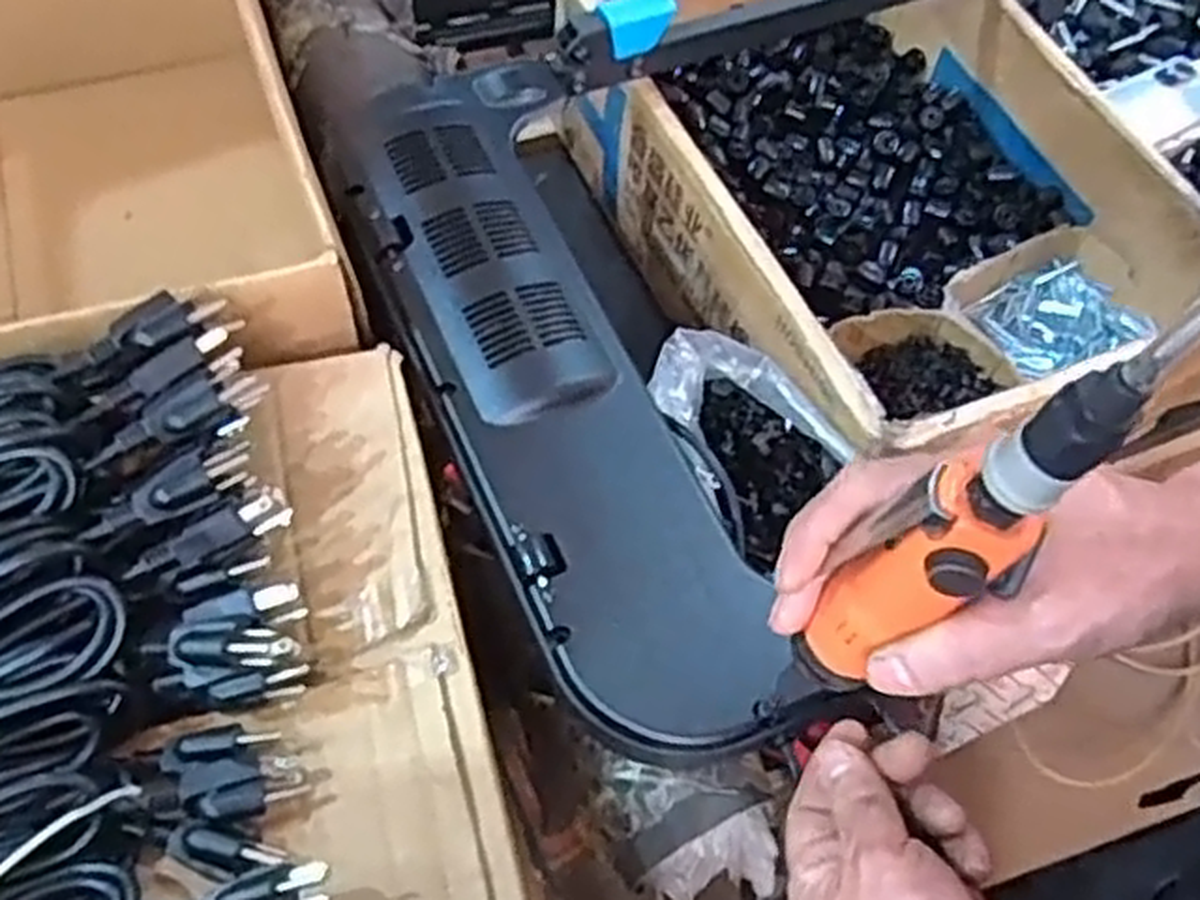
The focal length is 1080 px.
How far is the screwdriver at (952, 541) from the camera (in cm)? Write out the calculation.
Edge pixels: (797, 637), (1128, 433)
Physical span across the view ≈ 13.4 cm
Span in the image = √((1128 - 797)² + (637 - 433)²) = 389 px
Depth = focal length · physical span / span in the image = 1080 · 13.4 / 389 = 37.2 cm
